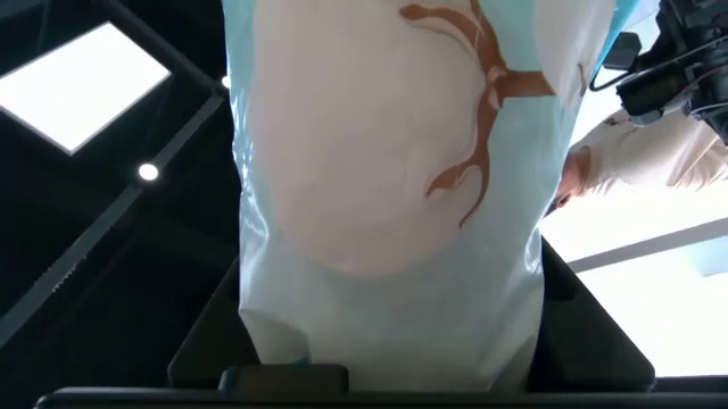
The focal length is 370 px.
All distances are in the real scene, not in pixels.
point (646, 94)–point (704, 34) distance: 7.3 cm
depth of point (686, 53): 40.6 cm
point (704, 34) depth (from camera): 39.5 cm
